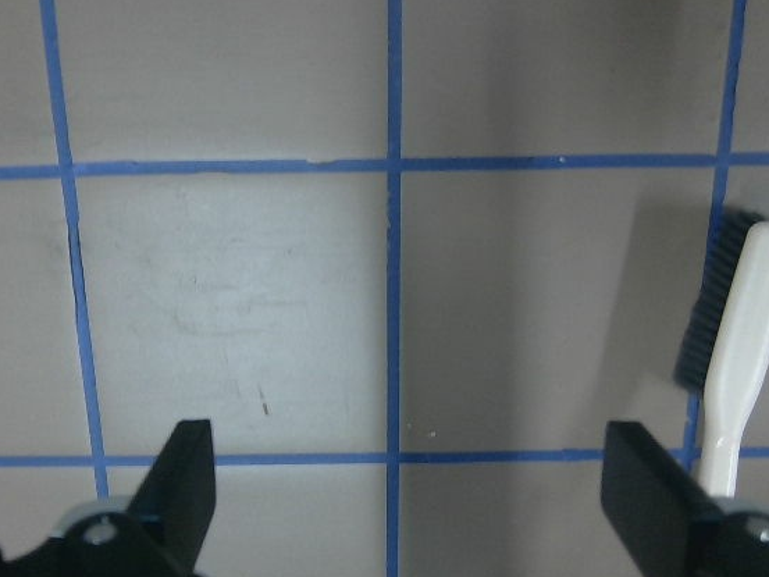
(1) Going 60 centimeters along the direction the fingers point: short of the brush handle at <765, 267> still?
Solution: no
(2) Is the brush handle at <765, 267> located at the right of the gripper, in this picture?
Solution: yes
